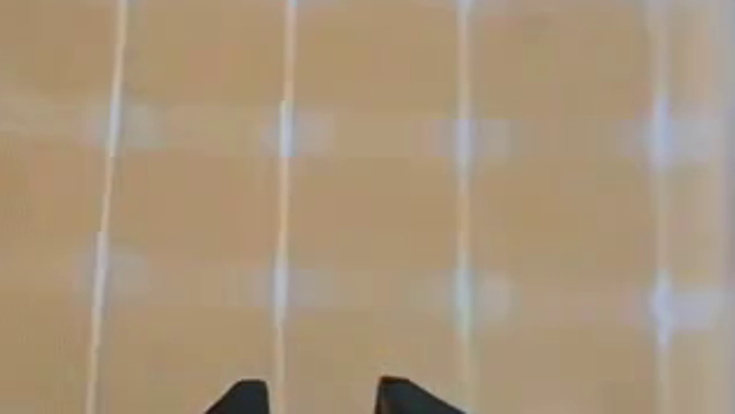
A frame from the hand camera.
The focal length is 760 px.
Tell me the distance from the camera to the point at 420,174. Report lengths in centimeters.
16.0
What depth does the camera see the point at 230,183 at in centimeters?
15.5
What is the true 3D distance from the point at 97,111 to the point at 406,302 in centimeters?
7.5
